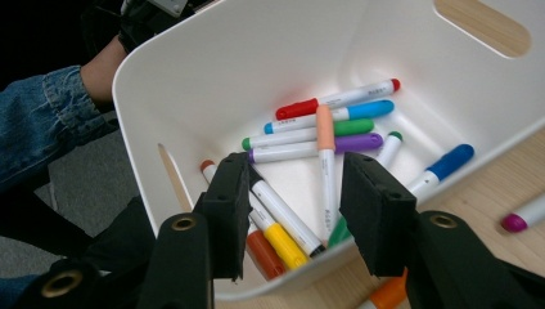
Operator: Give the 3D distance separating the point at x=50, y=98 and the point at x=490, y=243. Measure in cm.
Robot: 43.8 centimetres
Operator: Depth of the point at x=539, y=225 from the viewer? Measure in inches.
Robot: 9.0 inches
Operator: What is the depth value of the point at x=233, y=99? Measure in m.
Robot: 0.265 metres
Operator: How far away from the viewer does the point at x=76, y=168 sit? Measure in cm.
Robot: 111.1 centimetres
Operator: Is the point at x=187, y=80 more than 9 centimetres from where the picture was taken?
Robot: Yes
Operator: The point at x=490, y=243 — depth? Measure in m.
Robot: 0.228 metres
